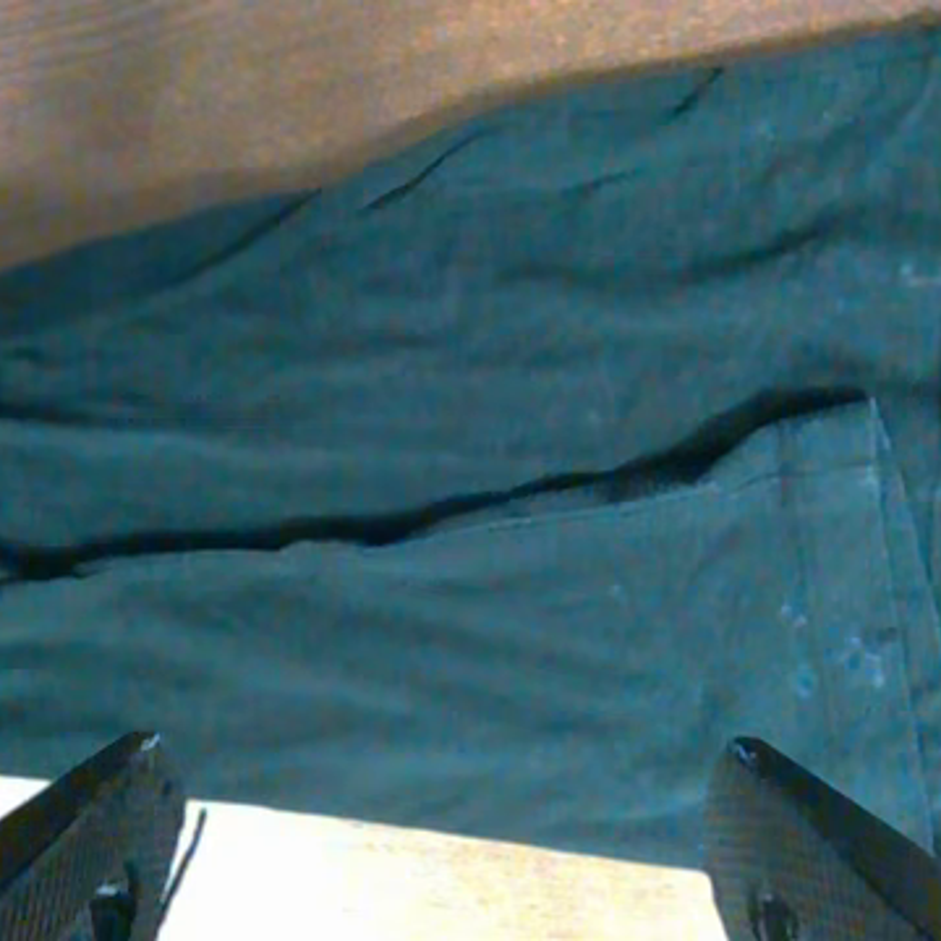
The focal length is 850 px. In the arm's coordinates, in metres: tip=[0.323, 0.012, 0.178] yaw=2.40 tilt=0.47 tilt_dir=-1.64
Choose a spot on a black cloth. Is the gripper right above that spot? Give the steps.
Black cloth: pixel (461, 479)
Where the gripper would land: (620, 542)
Error right in the image ≈ -0.053 m
Error up in the image ≈ 0.019 m
Image right, in the arm's axes = (cos(yaw), sin(yaw)) = (cos(2.40), sin(2.40)) = (-0.737, 0.675)
Image up, in the arm's axes = (-sin(yaw), cos(yaw)) = (-0.675, -0.737)
Move = error right × image right + error up × image up = -0.053 × (-0.737, 0.675) + 0.019 × (-0.675, -0.737) = (0.026, -0.050) m
Goal = tip + move = (0.323, 0.012) + (0.026, -0.050) = (0.349, -0.038) m
Length of the move = √(0.026² + (-0.050)²) = 0.056 m
Lined up (within 0.02 m)? 0.056 ≥ 0.02, so no
